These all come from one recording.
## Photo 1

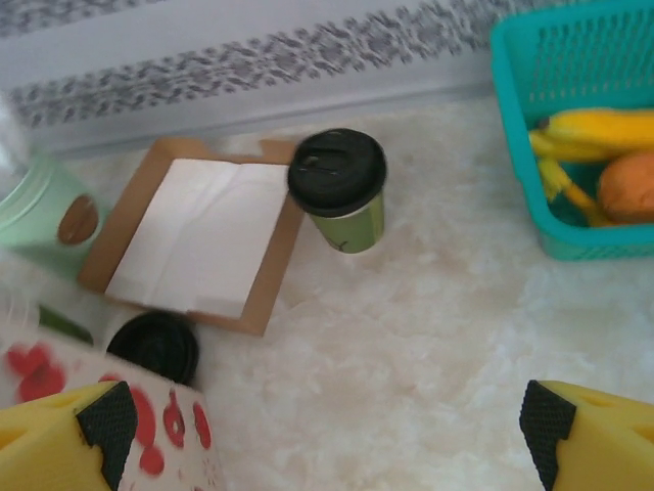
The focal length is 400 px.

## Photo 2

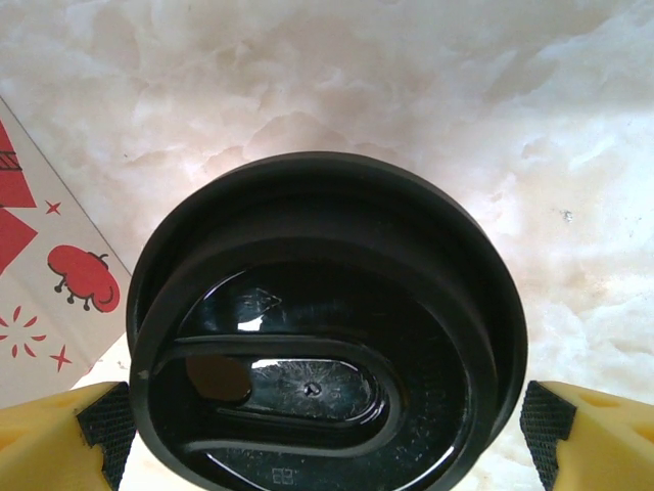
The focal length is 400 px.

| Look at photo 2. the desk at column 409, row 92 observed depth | 0.168 m |
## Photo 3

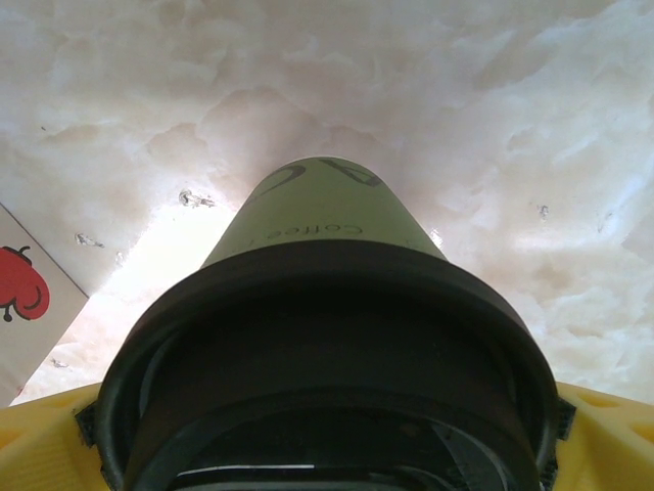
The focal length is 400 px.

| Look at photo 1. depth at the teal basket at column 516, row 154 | 0.318 m |
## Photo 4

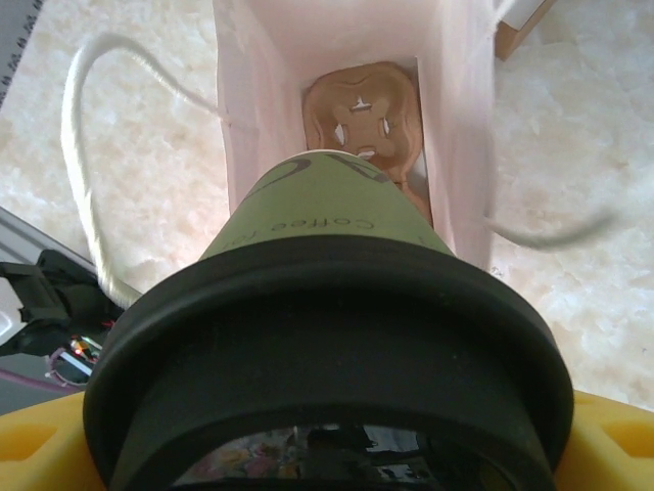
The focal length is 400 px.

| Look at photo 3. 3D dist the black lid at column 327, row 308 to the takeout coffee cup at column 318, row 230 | 0.019 m |
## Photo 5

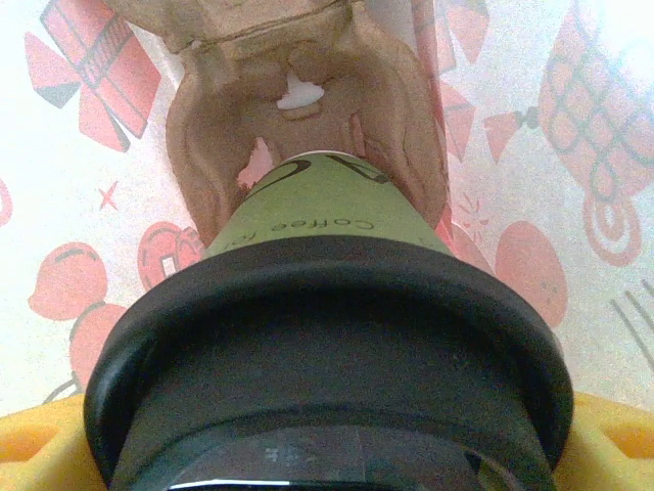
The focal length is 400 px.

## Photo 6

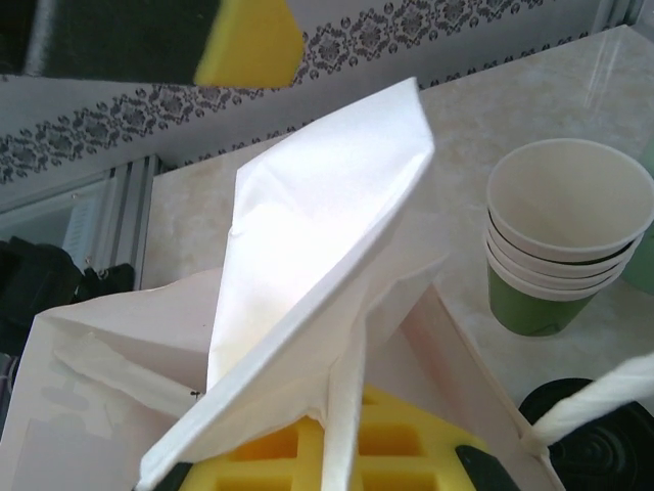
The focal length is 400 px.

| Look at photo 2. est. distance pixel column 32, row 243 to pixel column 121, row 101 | 0.073 m |
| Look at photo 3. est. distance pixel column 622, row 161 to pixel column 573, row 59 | 0.050 m |
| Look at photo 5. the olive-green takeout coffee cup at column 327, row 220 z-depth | 0.075 m |
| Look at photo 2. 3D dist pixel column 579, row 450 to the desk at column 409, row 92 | 0.140 m |
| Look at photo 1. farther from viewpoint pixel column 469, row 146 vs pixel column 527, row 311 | pixel column 469, row 146 |
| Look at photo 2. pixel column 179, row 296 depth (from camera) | 0.083 m |
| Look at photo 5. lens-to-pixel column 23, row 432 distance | 0.071 m |
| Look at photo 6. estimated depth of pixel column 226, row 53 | 0.098 m |
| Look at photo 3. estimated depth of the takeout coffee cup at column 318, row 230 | 0.077 m |
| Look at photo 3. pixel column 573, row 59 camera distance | 0.146 m |
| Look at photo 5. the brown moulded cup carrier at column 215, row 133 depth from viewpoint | 0.151 m |
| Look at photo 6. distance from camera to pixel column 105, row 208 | 0.581 m |
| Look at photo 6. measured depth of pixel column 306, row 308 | 0.064 m |
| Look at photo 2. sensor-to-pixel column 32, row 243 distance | 0.169 m |
